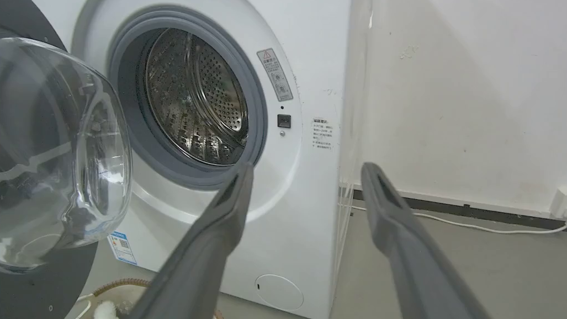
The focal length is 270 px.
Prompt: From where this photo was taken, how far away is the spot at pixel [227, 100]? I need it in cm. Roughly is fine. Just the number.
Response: 88

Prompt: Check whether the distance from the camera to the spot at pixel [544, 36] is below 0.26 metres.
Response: nope

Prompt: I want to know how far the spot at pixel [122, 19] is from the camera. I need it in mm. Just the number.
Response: 465

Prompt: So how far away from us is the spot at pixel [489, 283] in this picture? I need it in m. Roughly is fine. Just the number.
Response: 0.68

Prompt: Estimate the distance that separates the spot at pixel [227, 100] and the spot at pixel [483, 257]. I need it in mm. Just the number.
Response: 920

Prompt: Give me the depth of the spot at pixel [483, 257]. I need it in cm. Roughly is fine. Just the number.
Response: 76

